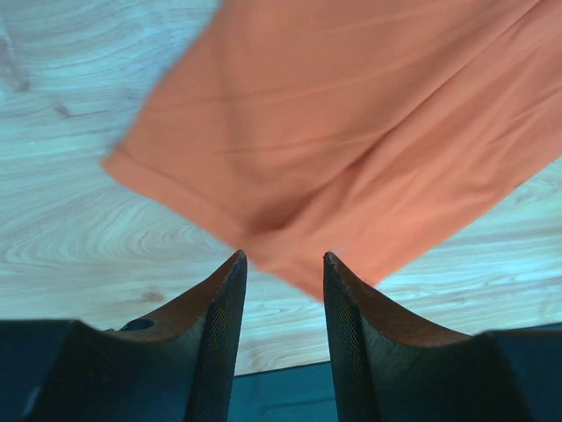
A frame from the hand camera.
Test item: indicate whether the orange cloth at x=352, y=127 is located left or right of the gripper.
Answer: Right.
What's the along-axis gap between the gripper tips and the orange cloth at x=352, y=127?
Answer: About 0.090 meters, forward only.
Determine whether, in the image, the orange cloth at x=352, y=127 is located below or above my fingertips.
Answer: The orange cloth at x=352, y=127 appears above the fingertips in the image.
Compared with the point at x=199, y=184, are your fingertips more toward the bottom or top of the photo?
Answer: The fingertips are nearer the bottom of the photo than the point at x=199, y=184.
